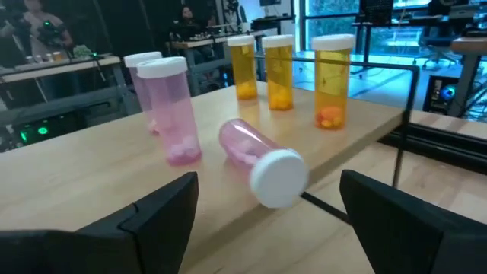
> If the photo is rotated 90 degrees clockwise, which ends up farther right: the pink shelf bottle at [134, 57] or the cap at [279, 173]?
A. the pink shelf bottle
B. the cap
A
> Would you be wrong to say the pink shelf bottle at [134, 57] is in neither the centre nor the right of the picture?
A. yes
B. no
B
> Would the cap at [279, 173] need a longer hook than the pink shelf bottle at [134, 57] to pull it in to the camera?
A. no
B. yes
A
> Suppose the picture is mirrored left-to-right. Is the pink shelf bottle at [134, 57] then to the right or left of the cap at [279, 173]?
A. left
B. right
B
